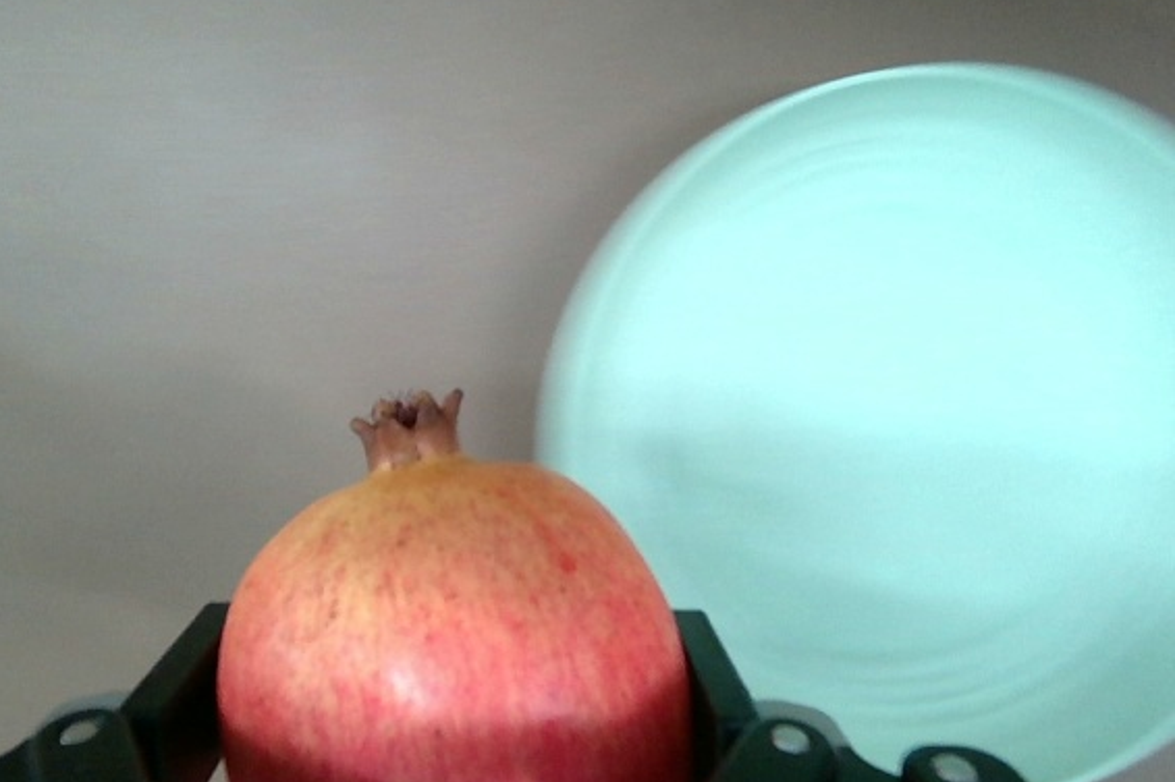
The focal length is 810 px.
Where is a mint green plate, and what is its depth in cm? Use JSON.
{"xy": [858, 378], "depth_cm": 26.3}
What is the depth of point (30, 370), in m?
0.27
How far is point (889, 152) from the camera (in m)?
0.26
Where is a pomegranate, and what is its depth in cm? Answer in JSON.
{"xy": [453, 658], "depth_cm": 11.2}
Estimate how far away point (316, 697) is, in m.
0.11
